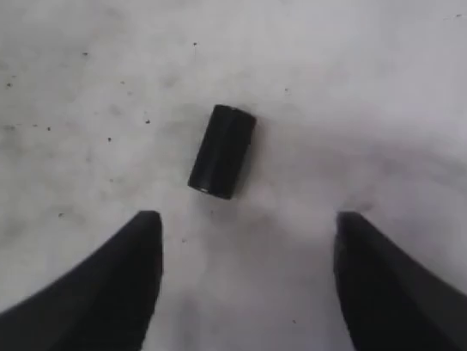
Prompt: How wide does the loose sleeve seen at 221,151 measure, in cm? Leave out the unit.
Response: 1.8

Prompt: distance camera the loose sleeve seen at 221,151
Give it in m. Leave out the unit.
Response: 0.162

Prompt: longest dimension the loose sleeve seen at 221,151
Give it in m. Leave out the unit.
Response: 0.035

